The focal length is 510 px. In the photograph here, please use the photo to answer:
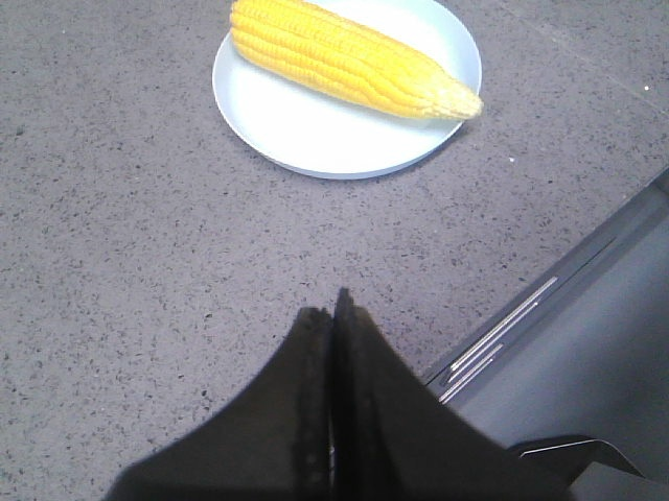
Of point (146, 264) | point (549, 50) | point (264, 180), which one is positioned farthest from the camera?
point (549, 50)

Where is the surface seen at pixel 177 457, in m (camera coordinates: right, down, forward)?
(-0.019, 0.028, 0.062)

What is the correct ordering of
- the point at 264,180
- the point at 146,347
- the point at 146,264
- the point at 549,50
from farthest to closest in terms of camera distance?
1. the point at 549,50
2. the point at 264,180
3. the point at 146,264
4. the point at 146,347

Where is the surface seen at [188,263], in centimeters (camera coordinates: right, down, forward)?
(-8.7, 2.2, 30.6)

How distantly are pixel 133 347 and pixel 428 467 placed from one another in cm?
25.4

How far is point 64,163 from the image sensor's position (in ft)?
1.137

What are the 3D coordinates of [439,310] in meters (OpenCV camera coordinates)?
(0.058, 0.046, 0.286)

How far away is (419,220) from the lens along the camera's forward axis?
31.5cm

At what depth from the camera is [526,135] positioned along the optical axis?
1.130 ft

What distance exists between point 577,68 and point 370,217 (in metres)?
0.196

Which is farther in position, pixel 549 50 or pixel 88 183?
pixel 549 50

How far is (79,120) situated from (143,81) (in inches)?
2.10

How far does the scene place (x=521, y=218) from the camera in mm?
313

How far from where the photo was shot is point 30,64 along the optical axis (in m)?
0.397

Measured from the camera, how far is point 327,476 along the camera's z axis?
69mm

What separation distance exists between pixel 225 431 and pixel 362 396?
23 mm

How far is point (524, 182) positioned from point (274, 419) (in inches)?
11.41

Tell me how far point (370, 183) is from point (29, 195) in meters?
0.220

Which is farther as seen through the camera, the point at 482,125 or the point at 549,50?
the point at 549,50

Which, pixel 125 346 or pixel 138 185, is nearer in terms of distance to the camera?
pixel 125 346

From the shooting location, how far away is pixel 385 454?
0.065m

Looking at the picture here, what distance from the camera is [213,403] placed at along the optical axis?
0.869ft

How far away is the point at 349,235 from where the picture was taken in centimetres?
31.1
